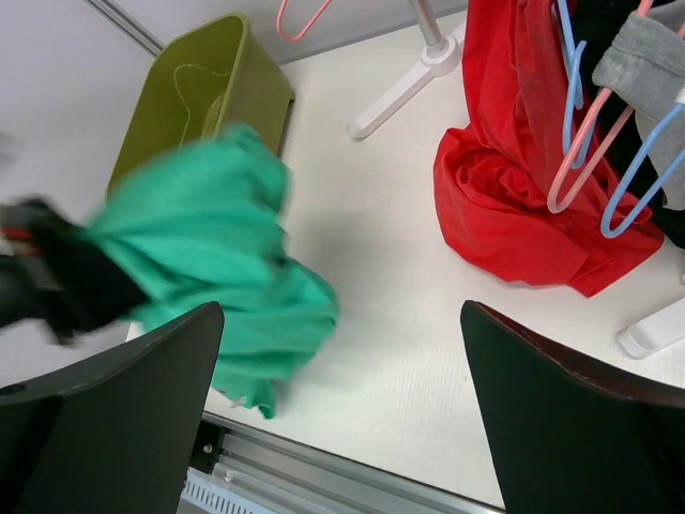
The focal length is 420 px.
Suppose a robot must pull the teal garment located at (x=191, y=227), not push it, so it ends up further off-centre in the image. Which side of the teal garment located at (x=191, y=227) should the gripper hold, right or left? left
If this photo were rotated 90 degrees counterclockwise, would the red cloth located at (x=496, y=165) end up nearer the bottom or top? top
